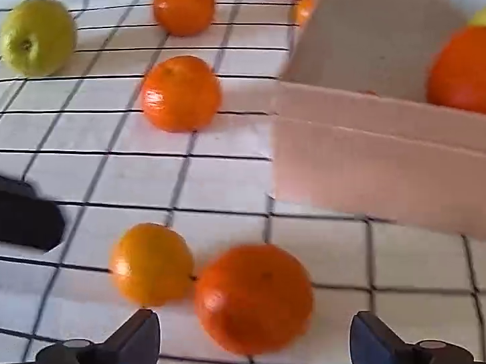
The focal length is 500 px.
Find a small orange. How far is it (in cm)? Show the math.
Position in the image: (150, 263)
Edge pixels: (109, 265), (194, 265)
Size in the image = 194 - 109 = 85 px
True size ~ 3.4 cm
Depth = focal length * true size / size in the image = 500 * 3.4 / 85 = 20.0 cm
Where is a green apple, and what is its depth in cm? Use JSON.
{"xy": [38, 37], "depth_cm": 29.8}
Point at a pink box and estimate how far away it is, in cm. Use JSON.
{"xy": [448, 180], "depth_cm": 20.1}
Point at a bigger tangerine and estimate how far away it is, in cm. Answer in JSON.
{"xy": [254, 298], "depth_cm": 16.8}
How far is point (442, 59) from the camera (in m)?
0.240
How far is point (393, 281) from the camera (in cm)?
20.8
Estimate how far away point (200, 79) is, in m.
0.263
